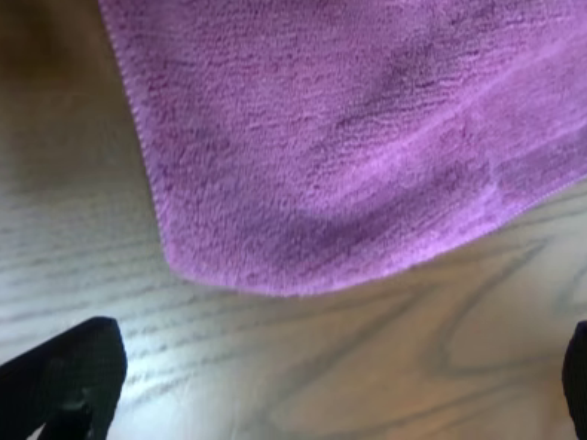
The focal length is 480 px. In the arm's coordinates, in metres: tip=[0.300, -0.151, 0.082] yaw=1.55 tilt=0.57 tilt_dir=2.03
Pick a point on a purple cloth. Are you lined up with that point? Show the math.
Purple cloth: at (393, 63)
Going straight down, the gripper lands at: (222, 231)
Offset right in the image ~ 0.071 m
Offset up in the image ~ 0.056 m
Image right, in the arm's axes = (cos(yaw), sin(yaw)) = (cos(1.55), sin(1.55)) = (0.021, 1.000)
Image up, in the arm's axes = (-sin(yaw), cos(yaw)) = (-1.000, 0.021)
Move = offset right * image right + offset up * image up = 0.071 * (0.021, 1.000) + 0.056 * (-1.000, 0.021) = (-0.055, 0.072) m
Goal = tip + move = (0.300, -0.151) + (-0.055, 0.072) = (0.245, -0.079) m
Distance to move = sqrt((-0.055)**2 + 0.072**2) = 0.091 m
Lined up (within 0.02 m)? 0.091 >= 0.02, so no
